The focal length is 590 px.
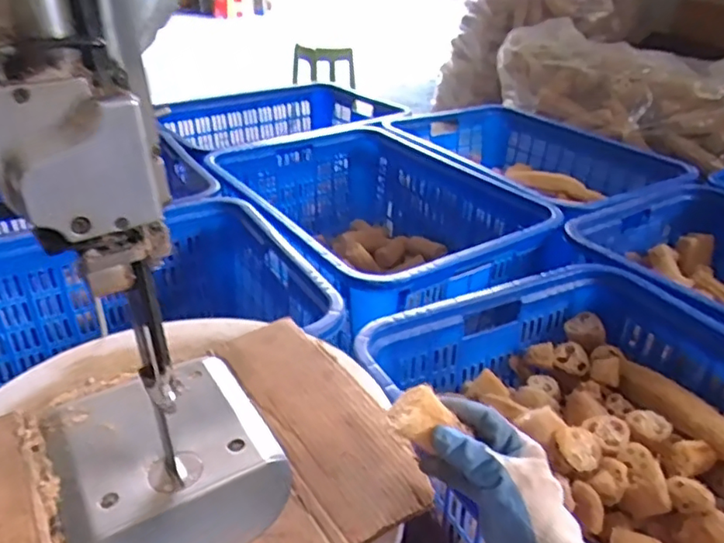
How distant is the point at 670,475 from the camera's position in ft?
2.835

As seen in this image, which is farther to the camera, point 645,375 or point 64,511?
point 645,375

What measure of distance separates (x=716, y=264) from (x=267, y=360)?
1510mm

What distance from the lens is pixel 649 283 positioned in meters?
1.092

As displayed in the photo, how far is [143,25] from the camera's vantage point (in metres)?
0.337

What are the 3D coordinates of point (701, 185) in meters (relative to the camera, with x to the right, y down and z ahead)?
(0.890, -0.225, 1.551)

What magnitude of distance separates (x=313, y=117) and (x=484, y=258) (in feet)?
4.667

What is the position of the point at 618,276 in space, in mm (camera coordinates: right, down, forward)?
(482, 9, 1112)

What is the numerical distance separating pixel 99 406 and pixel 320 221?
1.341m

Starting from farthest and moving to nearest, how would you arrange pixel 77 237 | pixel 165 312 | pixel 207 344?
pixel 165 312 → pixel 207 344 → pixel 77 237

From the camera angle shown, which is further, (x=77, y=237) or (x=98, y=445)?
(x=98, y=445)

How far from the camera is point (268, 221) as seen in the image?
1250mm

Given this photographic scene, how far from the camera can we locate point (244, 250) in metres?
1.342

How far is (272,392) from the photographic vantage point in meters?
0.643

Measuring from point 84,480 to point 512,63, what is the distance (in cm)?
247.9

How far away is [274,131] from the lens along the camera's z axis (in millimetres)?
2448

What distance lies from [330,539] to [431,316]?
540mm

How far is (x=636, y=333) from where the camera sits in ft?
3.875

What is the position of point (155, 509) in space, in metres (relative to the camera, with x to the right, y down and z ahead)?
(-0.177, 0.204, 0.507)

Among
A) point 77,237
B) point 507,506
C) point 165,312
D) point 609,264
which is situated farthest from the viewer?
point 165,312

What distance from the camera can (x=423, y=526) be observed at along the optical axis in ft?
2.799

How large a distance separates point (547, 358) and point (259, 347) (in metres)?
0.591

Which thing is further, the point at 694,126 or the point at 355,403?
the point at 694,126
